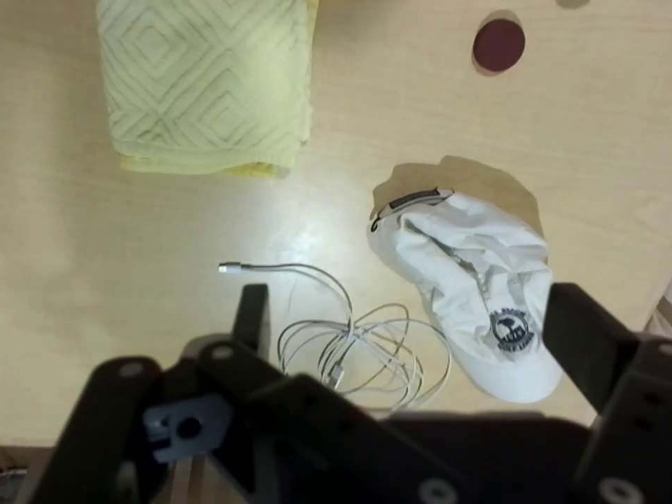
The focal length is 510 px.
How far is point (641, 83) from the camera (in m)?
0.453
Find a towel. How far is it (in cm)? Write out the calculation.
Location: (205, 76)
Endpoints: (103, 89), (310, 89)
Apparent size = 310 − 103 = 207 px
Real size ≈ 16.8 cm
Depth = focal length × real size ÷ apparent size = 510 × 16.8 ÷ 207 = 41.4 cm
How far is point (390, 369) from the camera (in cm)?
59.9
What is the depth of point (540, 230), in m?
0.519
